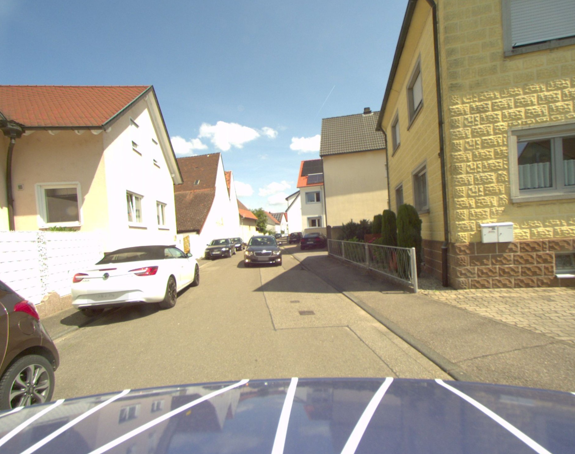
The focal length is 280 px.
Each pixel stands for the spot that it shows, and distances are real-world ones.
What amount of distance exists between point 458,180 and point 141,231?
37.2 feet

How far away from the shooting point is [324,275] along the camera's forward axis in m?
10.2

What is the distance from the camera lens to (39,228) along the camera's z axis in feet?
29.5

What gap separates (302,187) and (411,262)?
87.3 ft

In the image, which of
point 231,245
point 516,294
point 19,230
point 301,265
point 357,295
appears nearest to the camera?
point 516,294

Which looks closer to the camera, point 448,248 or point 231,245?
point 448,248

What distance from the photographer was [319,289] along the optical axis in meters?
8.12

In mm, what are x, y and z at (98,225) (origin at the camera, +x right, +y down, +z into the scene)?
(-6033, -21, 9143)

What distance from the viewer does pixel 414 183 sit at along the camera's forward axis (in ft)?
29.9

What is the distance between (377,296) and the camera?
21.4 feet

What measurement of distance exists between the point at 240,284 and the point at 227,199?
84.6 ft

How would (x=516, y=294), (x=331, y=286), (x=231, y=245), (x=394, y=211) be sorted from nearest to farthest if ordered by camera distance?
(x=516, y=294)
(x=331, y=286)
(x=394, y=211)
(x=231, y=245)

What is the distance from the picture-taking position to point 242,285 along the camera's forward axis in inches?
355

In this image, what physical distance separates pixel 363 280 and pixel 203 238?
1576 cm

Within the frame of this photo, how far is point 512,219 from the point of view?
538 centimetres

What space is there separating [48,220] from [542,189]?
1433 cm

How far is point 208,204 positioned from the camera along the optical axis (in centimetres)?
2480

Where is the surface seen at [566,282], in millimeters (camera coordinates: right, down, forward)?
(5512, 1102, 5339)

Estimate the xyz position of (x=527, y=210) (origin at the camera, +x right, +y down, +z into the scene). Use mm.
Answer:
(4641, -310, 5290)

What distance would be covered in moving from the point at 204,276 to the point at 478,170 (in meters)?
10.4

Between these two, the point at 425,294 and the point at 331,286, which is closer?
the point at 425,294

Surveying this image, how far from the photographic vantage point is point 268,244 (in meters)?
14.5

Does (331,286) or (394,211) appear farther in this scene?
(394,211)
